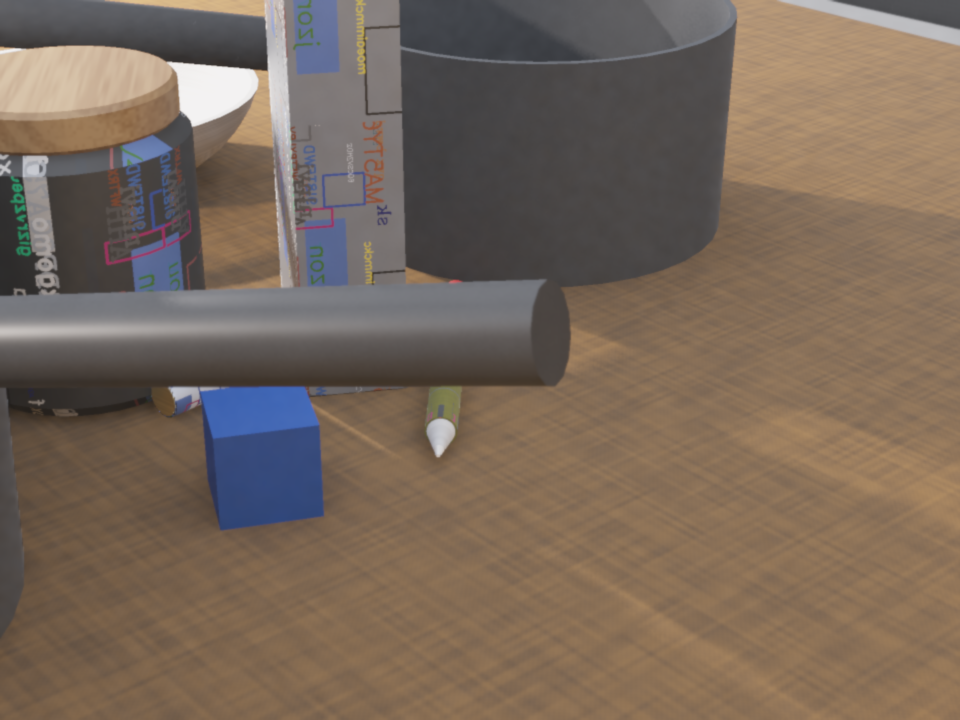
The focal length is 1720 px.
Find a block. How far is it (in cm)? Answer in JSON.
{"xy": [262, 455], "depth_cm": 52.9}
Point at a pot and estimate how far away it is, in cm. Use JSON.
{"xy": [506, 129], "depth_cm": 67.5}
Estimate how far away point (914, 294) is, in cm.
69.9
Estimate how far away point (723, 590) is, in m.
0.51
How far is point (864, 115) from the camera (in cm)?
90.8
